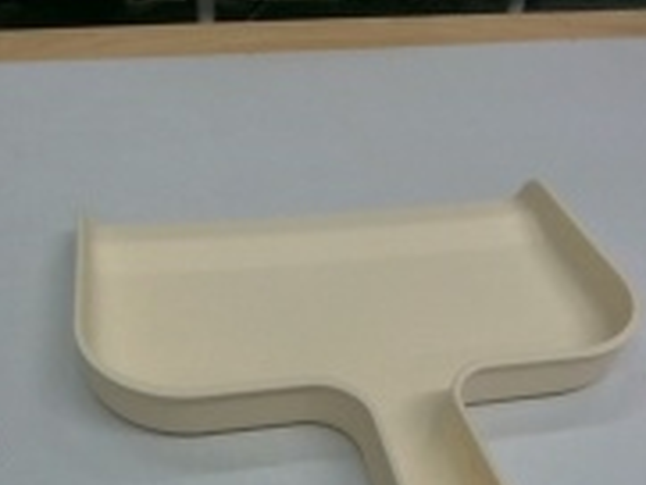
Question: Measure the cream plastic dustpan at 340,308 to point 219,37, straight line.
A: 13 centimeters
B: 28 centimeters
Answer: B

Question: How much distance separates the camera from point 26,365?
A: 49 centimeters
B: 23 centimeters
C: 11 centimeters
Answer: B

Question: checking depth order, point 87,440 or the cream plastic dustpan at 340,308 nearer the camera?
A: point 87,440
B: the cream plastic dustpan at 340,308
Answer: A

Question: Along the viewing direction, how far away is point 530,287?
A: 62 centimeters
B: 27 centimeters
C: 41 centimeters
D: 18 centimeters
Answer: B

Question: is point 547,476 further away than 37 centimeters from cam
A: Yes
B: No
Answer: B

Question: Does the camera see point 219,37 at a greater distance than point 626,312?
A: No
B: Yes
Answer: B

